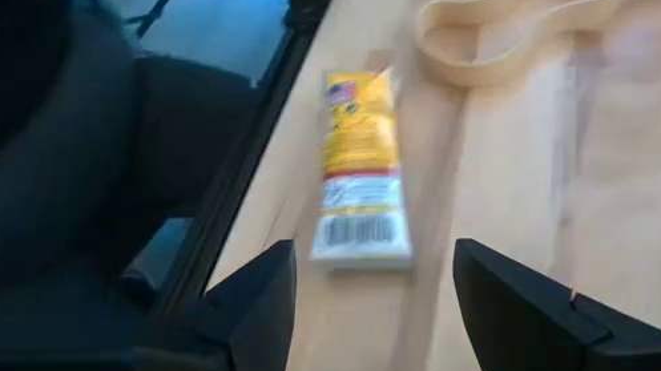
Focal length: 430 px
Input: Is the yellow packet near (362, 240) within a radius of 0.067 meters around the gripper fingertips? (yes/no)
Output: yes
